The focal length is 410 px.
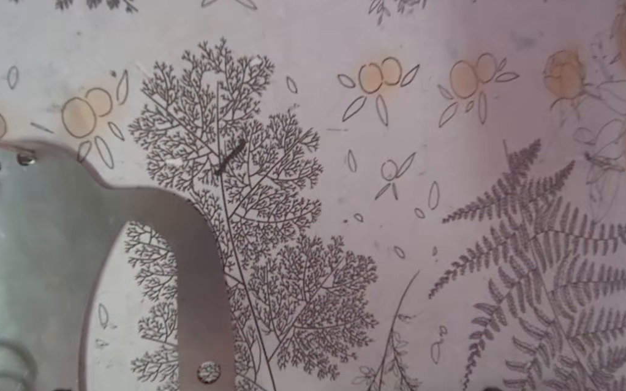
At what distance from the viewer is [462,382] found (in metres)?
0.178

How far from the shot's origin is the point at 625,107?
18.0 cm

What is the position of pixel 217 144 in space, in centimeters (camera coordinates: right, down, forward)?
(-3.2, -1.6, 13.3)

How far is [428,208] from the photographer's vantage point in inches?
6.31

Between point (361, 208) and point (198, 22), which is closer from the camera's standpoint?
point (198, 22)

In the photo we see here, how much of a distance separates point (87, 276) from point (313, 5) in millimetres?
111

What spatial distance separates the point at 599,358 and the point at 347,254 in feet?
0.435

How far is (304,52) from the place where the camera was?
136 mm

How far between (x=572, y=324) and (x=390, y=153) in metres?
0.114

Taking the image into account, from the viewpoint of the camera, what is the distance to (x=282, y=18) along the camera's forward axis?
0.132m

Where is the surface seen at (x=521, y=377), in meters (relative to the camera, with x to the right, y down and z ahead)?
(0.088, 0.072, 0.188)

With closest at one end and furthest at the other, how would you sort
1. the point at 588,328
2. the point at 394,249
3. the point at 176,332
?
the point at 176,332 < the point at 394,249 < the point at 588,328

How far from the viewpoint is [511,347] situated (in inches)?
7.21

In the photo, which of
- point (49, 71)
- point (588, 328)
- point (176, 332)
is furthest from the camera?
point (588, 328)

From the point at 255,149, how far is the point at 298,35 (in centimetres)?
3.8

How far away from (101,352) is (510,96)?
170mm

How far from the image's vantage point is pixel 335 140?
14.5cm

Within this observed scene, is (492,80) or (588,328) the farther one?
(588,328)

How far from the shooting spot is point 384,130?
0.150 meters

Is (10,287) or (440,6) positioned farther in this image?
(440,6)

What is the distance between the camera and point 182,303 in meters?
0.138

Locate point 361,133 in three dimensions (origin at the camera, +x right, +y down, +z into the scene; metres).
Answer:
(0.016, -0.021, 0.147)

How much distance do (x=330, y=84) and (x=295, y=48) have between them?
0.65 inches
